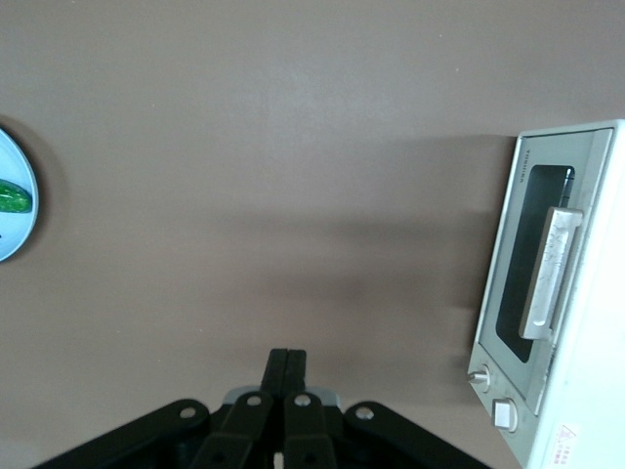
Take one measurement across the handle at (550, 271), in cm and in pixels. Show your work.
Real size ≈ 13.0 cm
Edges: (534, 338), (566, 209)
Size in the image = √((566 - 534)² + (338 - 209)²) = 133 px
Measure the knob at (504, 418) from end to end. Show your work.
Real size ≈ 3.2 cm
Edges: (504, 399), (504, 429)
Size in the image = 429 - 399 = 30 px
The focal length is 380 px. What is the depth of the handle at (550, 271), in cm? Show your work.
Depth = focal length · real size / size in the image = 380 · 13.0 / 133 = 37.1 cm
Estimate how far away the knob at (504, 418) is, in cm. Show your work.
Depth = focal length · real size / size in the image = 380 · 3.2 / 30 = 40.5 cm
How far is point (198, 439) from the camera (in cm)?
8.2
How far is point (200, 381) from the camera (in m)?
0.608
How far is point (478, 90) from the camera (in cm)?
50.6
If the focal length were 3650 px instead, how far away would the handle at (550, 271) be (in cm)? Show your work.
Depth = focal length · real size / size in the image = 3650 · 13.0 / 133 = 356.8 cm
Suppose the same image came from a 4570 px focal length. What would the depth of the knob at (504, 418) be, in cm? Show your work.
Depth = focal length · real size / size in the image = 4570 · 3.2 / 30 = 487.5 cm
